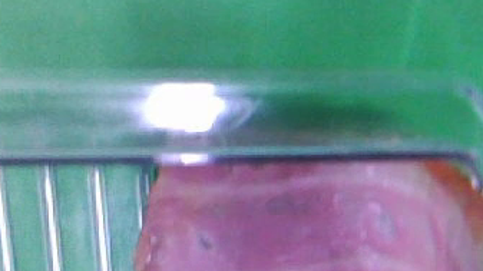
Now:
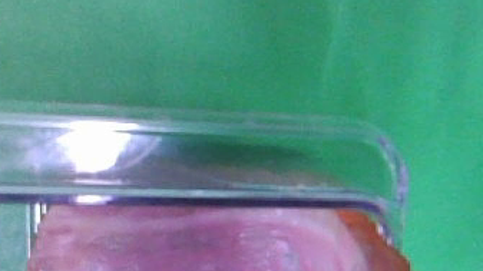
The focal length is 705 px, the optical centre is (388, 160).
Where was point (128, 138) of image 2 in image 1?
[229, 102]
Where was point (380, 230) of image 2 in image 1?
[474, 182]
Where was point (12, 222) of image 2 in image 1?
[123, 190]
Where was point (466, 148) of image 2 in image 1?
out of view
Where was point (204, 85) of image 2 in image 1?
[293, 51]
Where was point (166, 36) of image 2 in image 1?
[256, 5]
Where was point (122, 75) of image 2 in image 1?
[216, 45]
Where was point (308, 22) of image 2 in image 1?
out of view
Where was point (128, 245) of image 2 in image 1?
[230, 209]
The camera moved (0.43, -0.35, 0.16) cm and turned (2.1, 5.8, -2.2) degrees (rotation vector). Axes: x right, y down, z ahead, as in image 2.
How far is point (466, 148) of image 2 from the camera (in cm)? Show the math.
Same point in image 1: out of view, so can't triangulate
Depth by eye ≈ 18.4 cm
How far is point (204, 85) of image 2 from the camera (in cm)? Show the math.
Same point in image 1: (293, 51)
Lens distortion: small
With the camera's turn undone = (293, 51) rotated by (-2.1, -5.8, 2.2) degrees = (224, 71)
Shift in x = 224 − 204 = 20 px
Pixels from centre = 224 − 388 = -164 px
Depth = (focal length × move right − pixels from centre × move ahead) ÷ shift = (705 × 0.43 − (-164) × 0.16) ÷ 20 = (303.15 − (-26.24)) ÷ 20 = 329.39 ÷ 20 = 16.5 cm
